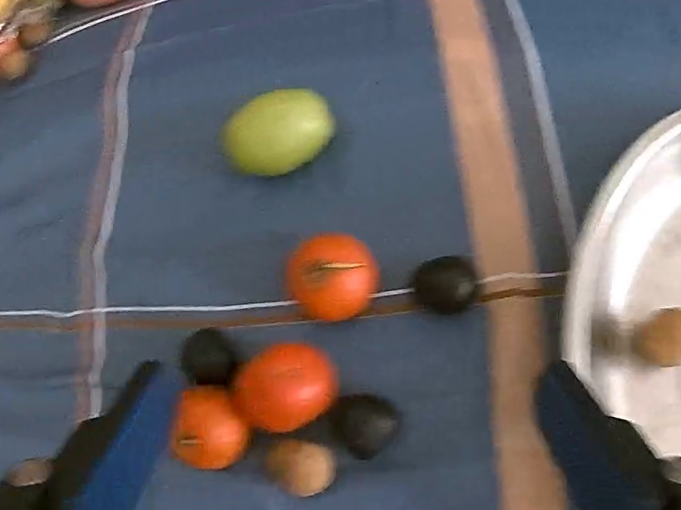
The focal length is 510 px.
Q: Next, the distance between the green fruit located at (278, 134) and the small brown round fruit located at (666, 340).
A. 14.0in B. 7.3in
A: B
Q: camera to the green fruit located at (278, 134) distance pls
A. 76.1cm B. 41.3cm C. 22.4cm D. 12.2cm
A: C
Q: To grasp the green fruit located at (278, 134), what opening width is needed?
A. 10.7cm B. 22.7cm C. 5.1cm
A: C
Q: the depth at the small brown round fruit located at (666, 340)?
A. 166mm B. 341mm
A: A
